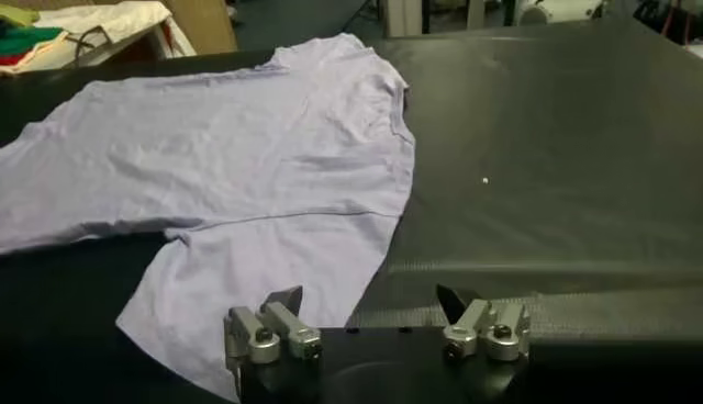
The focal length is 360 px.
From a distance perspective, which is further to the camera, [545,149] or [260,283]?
[545,149]

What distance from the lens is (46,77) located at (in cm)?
68.6

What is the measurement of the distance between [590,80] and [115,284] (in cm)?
68.2

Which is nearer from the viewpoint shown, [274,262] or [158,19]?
[274,262]

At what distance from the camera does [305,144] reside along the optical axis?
436mm

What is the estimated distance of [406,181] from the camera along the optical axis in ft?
1.24

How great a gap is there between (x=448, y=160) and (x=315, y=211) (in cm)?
16.8

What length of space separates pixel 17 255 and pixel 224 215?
0.19 meters

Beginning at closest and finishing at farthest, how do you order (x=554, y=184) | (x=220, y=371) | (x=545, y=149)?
1. (x=220, y=371)
2. (x=554, y=184)
3. (x=545, y=149)

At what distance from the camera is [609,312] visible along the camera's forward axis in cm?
25.5

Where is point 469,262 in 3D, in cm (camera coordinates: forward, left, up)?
(29.7, -9.5, -4.5)

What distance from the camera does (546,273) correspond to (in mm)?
284

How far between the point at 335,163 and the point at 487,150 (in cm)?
17.9

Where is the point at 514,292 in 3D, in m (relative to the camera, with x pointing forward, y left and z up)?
(0.273, -0.122, -0.064)

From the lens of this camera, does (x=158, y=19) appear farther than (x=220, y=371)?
Yes

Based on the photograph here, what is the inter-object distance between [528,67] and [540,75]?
3.3cm

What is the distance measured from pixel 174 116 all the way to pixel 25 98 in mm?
332

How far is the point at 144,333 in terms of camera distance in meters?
0.26

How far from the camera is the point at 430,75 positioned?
607mm

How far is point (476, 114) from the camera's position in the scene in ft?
1.63

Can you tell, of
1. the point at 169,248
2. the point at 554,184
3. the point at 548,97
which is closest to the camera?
the point at 169,248

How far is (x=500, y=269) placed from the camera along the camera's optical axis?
29.0 cm

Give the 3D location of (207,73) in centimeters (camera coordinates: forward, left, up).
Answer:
(64.2, 26.2, 24.1)
